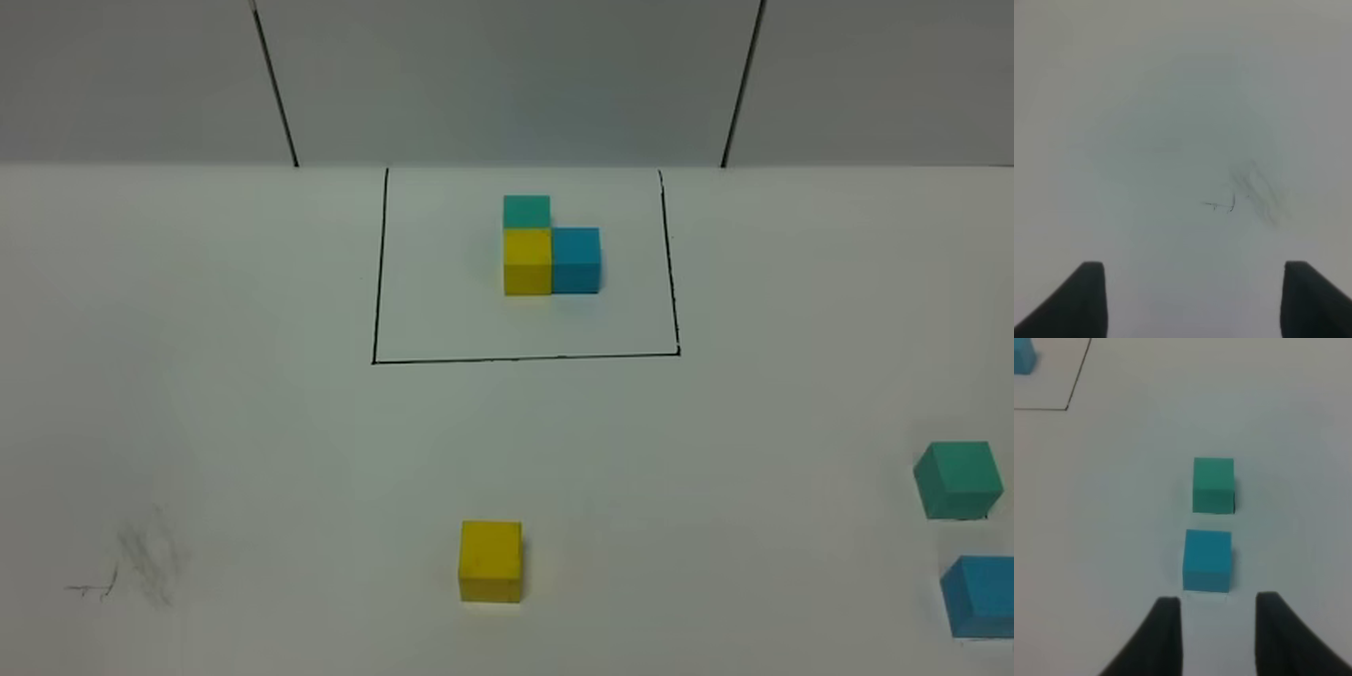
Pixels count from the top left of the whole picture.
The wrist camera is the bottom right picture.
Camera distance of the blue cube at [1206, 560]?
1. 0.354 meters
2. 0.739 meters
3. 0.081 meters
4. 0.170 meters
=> 1.
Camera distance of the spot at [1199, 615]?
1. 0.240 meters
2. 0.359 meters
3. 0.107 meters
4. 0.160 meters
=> 2.
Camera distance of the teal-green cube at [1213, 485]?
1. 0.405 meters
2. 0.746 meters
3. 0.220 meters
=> 1.
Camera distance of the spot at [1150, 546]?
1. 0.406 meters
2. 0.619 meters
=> 1.
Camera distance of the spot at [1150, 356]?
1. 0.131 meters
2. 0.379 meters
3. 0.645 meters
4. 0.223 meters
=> 3.
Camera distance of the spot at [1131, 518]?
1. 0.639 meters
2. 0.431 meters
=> 2.
